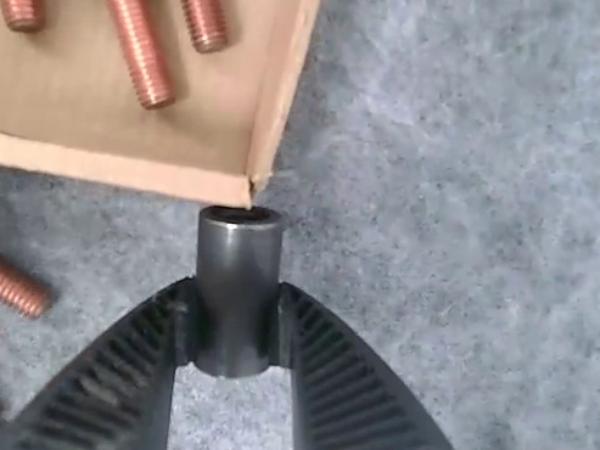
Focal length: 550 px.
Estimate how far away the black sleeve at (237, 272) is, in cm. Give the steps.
True span ≈ 3.7 cm
Endpoints: (232, 377), (241, 209)
Apparent span = √((241 - 232)² + (377 - 209)²) = 168 px
Depth = focal length × true span / apparent span = 550 × 3.7 / 168 = 12.1 cm
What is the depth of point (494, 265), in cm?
15.9
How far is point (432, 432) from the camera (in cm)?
8.6
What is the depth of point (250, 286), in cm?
11.7
